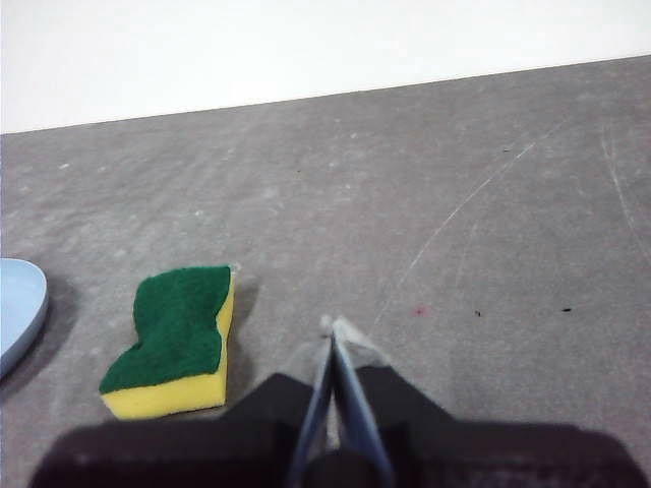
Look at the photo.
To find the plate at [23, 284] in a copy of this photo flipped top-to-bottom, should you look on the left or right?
left
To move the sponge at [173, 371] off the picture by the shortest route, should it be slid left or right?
left
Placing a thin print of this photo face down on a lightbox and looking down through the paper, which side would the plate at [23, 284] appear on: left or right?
right
